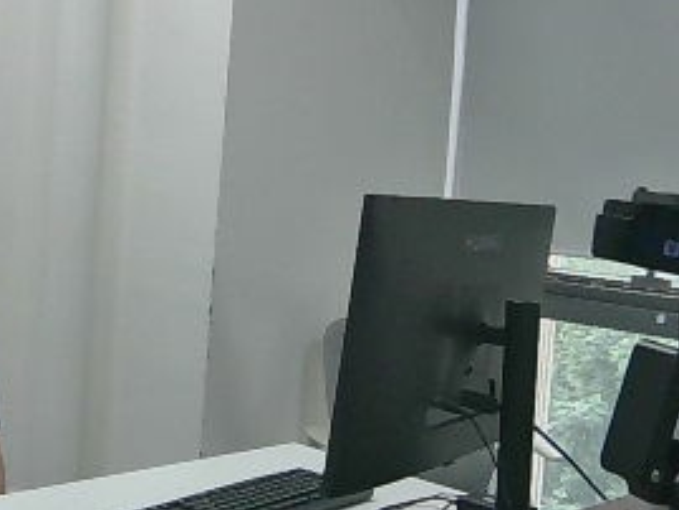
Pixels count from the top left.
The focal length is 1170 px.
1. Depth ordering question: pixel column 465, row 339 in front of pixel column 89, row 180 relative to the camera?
Yes
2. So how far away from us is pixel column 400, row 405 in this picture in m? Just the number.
1.3
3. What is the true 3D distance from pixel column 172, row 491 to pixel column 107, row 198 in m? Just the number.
1.3
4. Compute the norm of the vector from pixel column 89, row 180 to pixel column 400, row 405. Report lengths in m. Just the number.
1.6
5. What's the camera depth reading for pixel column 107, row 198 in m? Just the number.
2.8
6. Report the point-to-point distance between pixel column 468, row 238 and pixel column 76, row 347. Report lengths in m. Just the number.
1.6
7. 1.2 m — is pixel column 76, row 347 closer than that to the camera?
No
